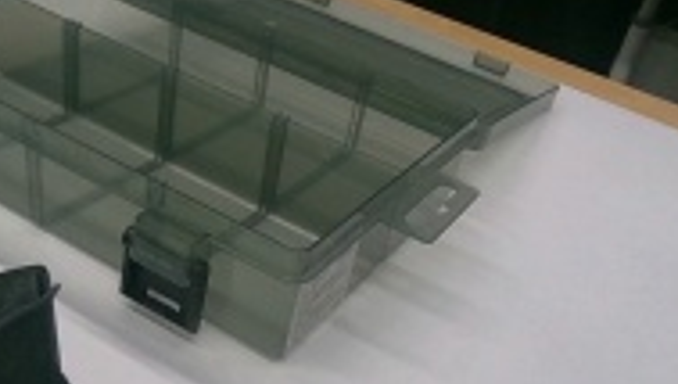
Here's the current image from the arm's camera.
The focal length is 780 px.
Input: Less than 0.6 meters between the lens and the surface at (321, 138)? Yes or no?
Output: Yes
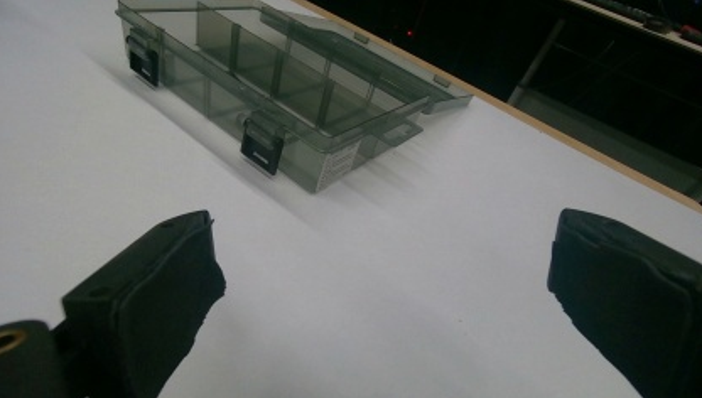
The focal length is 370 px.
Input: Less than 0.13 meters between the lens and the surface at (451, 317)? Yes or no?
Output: No
